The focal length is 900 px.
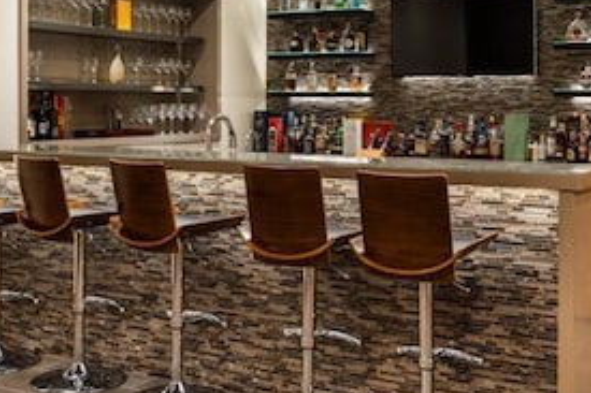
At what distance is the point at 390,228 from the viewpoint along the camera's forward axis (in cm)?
322

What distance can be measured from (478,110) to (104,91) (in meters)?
3.01

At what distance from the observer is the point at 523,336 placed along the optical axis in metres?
3.51

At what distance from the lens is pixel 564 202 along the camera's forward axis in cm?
313

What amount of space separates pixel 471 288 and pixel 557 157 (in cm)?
351

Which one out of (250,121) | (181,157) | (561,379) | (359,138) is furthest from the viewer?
(250,121)

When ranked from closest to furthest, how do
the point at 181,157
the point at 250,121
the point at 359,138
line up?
the point at 181,157, the point at 359,138, the point at 250,121

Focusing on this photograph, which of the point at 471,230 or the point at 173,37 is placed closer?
the point at 471,230

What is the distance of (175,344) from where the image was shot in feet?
13.6

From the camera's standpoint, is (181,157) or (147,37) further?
(147,37)

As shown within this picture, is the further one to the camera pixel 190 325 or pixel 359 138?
pixel 359 138

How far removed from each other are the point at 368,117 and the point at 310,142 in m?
0.57

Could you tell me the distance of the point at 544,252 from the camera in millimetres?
3445

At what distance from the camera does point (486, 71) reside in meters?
7.08

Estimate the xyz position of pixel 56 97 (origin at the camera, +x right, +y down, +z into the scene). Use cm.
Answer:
(-174, -73, 662)

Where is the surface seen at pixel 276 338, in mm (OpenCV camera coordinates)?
(-84, 634, 4128)

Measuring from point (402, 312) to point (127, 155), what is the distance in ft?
5.03

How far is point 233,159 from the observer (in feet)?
12.6

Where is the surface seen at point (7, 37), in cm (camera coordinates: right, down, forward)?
(-187, -104, 588)

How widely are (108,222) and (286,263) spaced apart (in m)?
1.14

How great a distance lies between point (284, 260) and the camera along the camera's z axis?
3.47 m

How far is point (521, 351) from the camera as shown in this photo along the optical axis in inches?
138

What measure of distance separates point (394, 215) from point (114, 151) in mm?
1892
